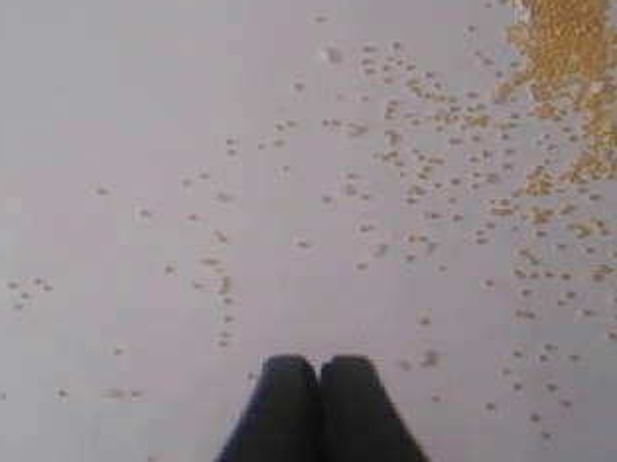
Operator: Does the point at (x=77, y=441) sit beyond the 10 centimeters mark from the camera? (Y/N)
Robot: Y
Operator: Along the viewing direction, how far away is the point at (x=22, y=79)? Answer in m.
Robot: 0.262 meters
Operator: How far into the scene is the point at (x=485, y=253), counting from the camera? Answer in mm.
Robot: 253 millimeters
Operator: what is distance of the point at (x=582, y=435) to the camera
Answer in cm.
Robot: 24.8 centimeters
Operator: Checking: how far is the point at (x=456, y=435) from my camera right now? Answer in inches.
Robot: 9.8 inches
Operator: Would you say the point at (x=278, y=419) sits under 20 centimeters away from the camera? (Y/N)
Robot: Y
